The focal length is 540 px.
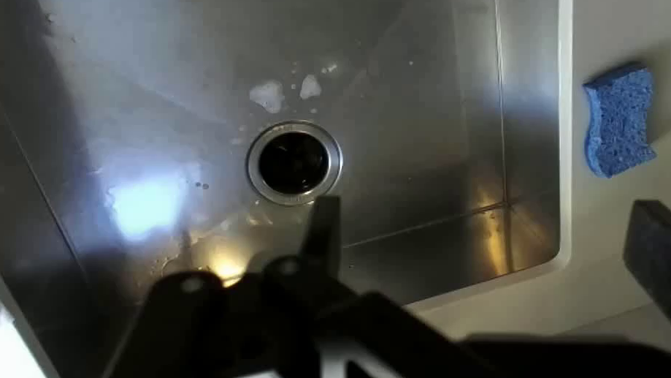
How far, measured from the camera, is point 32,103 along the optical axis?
594 mm

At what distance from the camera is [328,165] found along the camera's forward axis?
2.260 feet

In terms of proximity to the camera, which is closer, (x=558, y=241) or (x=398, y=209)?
(x=558, y=241)

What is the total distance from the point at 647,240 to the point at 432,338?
3.55 inches

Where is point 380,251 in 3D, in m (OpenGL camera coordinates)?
(0.064, -0.086, -0.742)

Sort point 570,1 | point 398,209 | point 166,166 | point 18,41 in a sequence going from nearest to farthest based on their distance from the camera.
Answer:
1. point 570,1
2. point 18,41
3. point 166,166
4. point 398,209

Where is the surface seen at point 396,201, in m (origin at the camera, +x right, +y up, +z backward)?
(0.085, -0.017, -0.730)

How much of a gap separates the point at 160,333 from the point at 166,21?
0.54 meters

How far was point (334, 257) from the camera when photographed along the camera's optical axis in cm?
13.8

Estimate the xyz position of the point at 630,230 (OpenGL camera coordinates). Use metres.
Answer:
(0.088, -0.013, -0.154)

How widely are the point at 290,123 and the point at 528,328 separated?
379 millimetres

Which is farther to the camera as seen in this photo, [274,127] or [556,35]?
[274,127]

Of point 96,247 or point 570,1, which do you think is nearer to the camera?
point 570,1

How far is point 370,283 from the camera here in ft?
2.32

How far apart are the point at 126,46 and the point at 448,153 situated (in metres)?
0.41

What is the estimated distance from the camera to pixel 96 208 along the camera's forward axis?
660mm

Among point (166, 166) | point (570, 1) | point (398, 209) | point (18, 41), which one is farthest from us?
point (398, 209)

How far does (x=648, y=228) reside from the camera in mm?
142

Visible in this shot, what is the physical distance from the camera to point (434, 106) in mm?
677

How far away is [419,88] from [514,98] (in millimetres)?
123

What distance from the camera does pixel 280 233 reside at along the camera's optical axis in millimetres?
719

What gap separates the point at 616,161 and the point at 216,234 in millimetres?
479

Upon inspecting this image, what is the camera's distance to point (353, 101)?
2.150 feet
